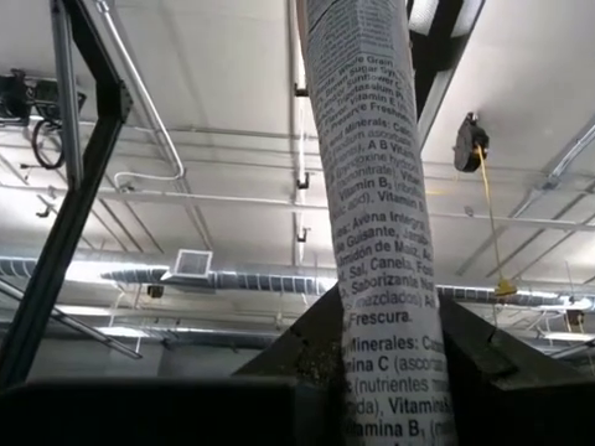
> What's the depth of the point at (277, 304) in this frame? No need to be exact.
4.7m
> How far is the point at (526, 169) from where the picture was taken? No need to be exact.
2.8m
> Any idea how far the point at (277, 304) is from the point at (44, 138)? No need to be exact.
2.8m
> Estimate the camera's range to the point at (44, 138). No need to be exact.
2.8m
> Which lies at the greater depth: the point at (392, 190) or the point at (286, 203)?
the point at (286, 203)
